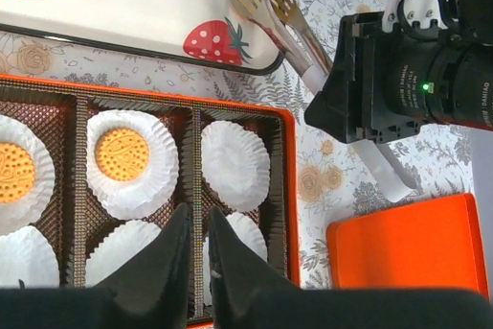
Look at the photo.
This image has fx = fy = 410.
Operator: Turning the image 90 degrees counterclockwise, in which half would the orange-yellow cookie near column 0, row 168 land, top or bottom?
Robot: bottom
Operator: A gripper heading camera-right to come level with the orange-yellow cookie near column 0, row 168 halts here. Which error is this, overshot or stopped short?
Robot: overshot
